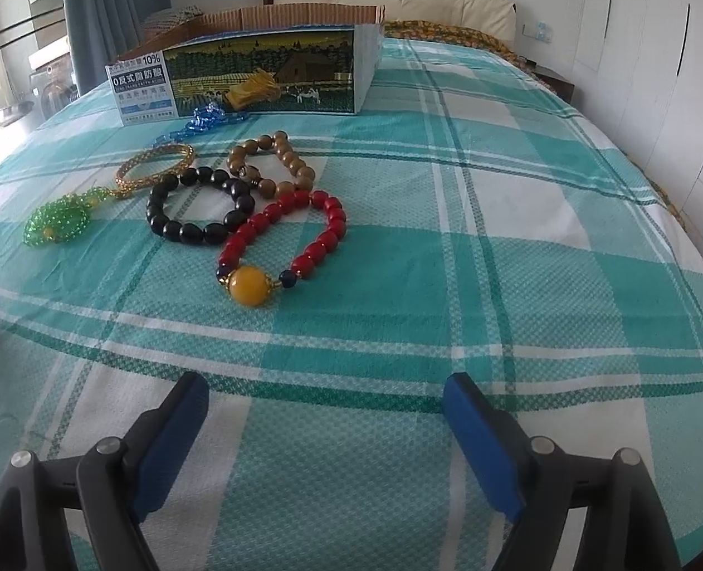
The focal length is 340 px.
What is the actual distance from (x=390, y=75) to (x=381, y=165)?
9.54 inches

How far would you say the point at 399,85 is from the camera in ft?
1.137

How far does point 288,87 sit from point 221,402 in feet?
0.867

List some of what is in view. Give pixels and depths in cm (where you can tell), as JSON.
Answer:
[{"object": "blue strand", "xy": [205, 120]}, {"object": "cream headboard", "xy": [397, 0], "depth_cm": 162.4}, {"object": "yellow ball", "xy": [250, 287], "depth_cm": 13.5}, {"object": "open cardboard box", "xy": [263, 67], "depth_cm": 24.8}, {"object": "gold bangle", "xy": [157, 167]}]

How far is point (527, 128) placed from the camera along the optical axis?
28.6 centimetres

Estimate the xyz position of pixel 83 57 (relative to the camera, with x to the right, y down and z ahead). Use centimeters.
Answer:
(-134.5, -118.3, 104.3)

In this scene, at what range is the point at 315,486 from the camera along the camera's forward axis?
0.097m

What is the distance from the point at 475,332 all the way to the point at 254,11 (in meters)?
0.482

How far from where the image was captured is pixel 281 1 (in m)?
1.666

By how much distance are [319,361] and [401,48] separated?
62.4cm

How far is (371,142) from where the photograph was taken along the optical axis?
24.5 centimetres

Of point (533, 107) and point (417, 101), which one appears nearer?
point (417, 101)

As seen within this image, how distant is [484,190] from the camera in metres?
0.207

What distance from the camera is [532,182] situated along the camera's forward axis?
21.8cm

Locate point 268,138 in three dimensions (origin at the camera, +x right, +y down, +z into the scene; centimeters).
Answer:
(-5.9, -10.8, 23.0)

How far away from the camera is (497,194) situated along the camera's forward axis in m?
0.204

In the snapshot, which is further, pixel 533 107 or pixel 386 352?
pixel 533 107

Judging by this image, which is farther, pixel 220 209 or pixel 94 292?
pixel 220 209
